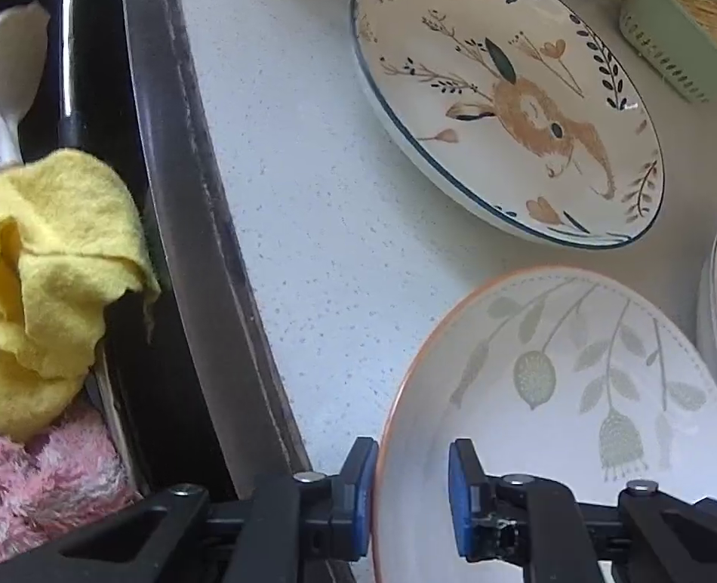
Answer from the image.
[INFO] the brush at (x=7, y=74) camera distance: 0.22 m
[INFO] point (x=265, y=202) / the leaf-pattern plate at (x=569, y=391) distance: 0.13 m
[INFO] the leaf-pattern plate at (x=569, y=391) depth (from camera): 0.21 m
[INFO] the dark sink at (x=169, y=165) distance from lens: 0.19 m
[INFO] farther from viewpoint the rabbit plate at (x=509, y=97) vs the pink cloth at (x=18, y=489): the rabbit plate
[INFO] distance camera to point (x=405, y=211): 0.22 m
